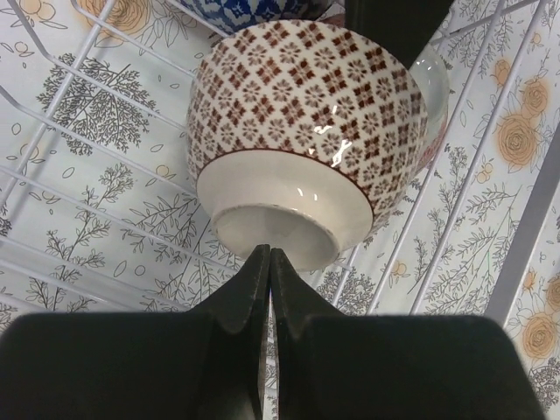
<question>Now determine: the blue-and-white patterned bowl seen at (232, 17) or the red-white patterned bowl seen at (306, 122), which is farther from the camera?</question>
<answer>the blue-and-white patterned bowl</answer>
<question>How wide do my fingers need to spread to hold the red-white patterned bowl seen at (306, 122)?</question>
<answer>9.6 cm</answer>
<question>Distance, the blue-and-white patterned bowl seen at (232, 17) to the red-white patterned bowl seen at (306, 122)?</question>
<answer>9.5 cm</answer>
